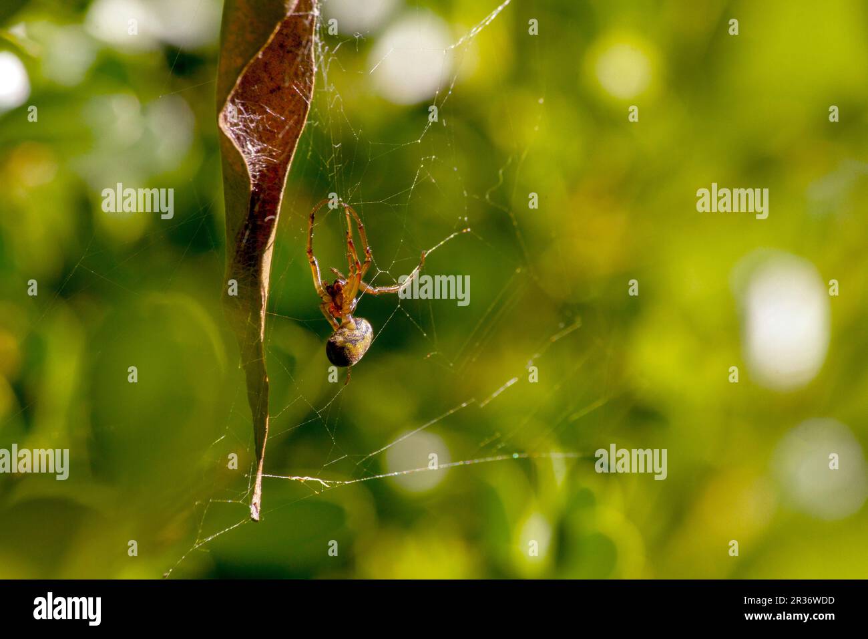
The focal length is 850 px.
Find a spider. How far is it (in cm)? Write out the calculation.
Position in the image: (346, 294)
Edge pixels: (344, 204), (349, 365)
Size in the image = sqrt((349 - 344)^2 + (365 - 204)^2) = 161 px
Physical size ≈ 1.8 cm
Depth = focal length * physical size / size in the image = 850 * 1.8 / 161 = 9.5 cm
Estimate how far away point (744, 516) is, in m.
0.094
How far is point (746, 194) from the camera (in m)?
0.094
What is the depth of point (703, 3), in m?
0.091
